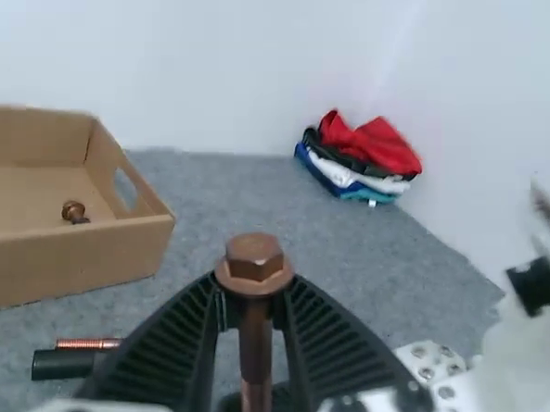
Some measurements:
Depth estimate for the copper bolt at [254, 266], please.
Roughly 10.5 centimetres
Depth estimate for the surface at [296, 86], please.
Roughly 69.2 centimetres
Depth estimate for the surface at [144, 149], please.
Roughly 57.3 centimetres
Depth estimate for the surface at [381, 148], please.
Roughly 75.3 centimetres
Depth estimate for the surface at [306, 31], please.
Roughly 63.8 centimetres
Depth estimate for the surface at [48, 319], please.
Roughly 30.3 centimetres
